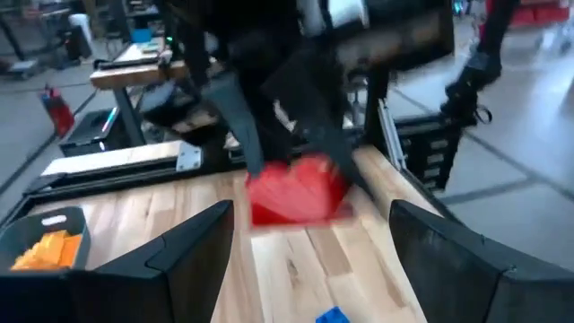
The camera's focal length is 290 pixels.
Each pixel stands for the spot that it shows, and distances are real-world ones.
distance between the spot at pixel column 253, row 254 and the spot at pixel column 51, row 28: 539.3 cm
dist the spot at pixel column 557, row 102 to the spot at pixel column 4, row 121: 601.5 cm
camera-to-spot at pixel column 195, row 172 distance: 62.7 cm
depth at the spot at pixel column 51, row 28: 411.9 cm
which farther the spot at pixel column 253, row 254 or the spot at pixel column 557, row 102: the spot at pixel column 557, row 102
camera-to-spot at pixel column 29, row 193 distance: 58.2 cm
viewer distance to the spot at pixel column 4, row 121: 321.9 cm
